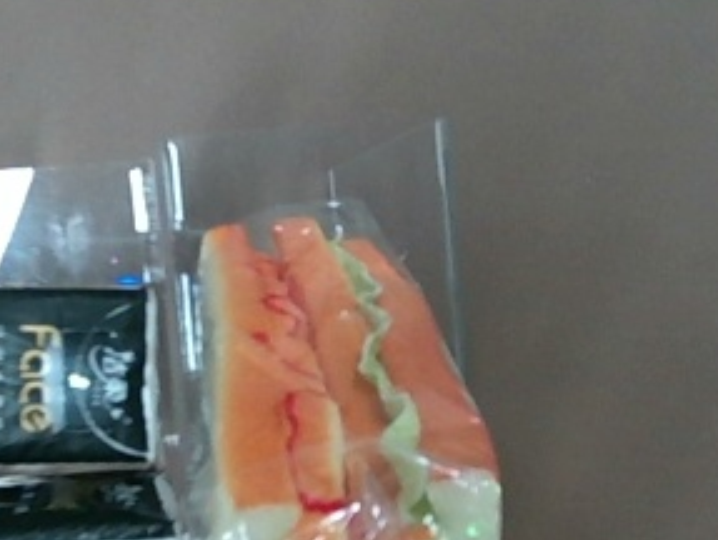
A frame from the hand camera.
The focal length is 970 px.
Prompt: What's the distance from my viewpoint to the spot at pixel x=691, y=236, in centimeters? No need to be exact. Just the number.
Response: 44

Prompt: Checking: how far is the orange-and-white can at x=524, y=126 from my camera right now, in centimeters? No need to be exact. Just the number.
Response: Not in view.

